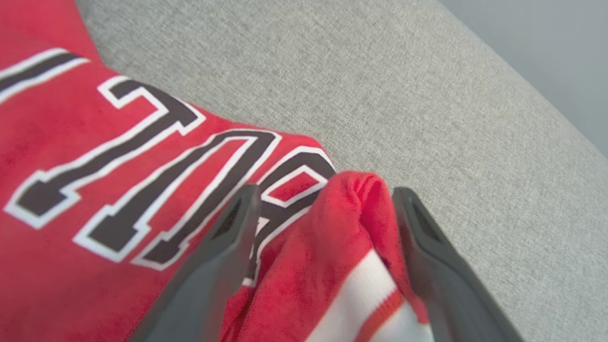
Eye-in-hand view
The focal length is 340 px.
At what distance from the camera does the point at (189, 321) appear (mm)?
65

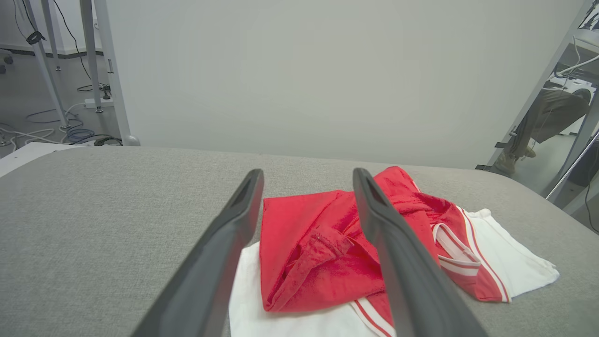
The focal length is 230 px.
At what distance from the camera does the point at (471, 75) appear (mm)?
626

